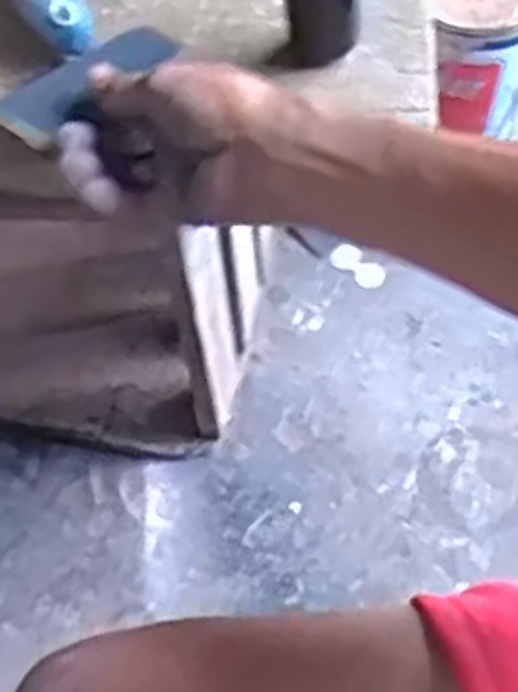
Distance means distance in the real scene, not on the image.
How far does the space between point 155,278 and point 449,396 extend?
29.3 cm

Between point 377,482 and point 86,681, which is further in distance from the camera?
point 377,482

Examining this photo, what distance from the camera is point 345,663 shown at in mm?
433

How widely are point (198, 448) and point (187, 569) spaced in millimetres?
104

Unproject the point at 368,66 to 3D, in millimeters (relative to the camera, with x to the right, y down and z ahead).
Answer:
(57, -146, 570)

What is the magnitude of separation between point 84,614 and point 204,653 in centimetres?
54.7

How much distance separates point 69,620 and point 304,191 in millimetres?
611

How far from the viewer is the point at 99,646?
0.463 m

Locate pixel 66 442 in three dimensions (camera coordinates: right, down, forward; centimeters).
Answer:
(-16.9, 8.2, 103.2)

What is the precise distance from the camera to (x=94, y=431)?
3.349 feet

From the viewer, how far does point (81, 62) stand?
562 mm

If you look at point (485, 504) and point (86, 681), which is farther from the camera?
point (485, 504)

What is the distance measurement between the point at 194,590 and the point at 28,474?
7.23 inches

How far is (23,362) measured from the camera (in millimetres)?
1059

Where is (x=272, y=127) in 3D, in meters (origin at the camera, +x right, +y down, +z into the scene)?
(0.005, -0.089, 0.450)

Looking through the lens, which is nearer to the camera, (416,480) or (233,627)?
(233,627)

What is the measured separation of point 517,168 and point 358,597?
2.040 ft

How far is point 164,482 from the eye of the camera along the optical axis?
1.015m

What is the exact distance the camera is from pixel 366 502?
3.256 feet

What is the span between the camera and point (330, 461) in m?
1.013

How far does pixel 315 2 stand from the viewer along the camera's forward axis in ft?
1.745
